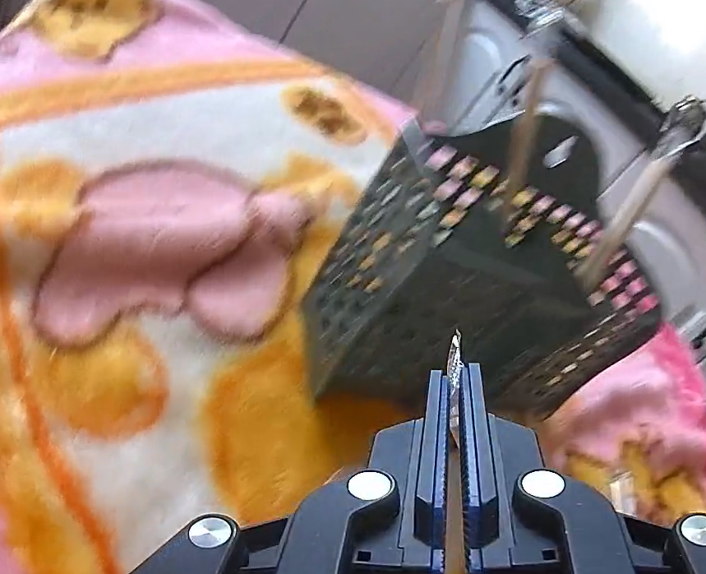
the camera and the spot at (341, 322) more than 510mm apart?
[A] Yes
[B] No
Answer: B
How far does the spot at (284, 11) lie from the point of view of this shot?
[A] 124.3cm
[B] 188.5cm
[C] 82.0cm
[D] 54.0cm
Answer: A
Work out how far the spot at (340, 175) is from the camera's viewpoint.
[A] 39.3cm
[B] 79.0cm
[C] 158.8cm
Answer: A
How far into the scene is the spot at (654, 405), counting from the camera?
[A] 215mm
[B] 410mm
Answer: B
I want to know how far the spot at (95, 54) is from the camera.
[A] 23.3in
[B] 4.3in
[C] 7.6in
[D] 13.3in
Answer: D
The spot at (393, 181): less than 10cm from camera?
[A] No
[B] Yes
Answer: A
